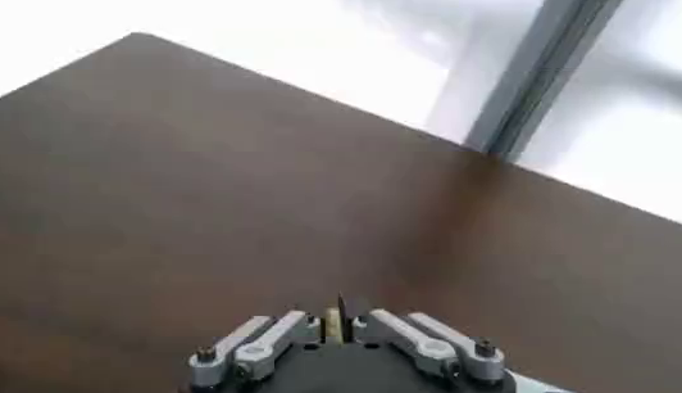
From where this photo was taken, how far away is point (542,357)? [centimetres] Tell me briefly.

Estimated at 28.4 centimeters.

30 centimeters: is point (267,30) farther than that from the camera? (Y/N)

Y

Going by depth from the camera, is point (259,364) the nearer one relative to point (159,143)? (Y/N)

Y

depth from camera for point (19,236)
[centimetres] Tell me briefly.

Estimated at 22.3 centimeters.

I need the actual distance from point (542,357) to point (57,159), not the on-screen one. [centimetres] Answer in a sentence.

The distance is about 35.5 centimeters.

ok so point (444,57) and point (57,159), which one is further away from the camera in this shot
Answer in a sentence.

That would be point (444,57).

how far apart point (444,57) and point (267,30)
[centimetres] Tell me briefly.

27.6 centimeters

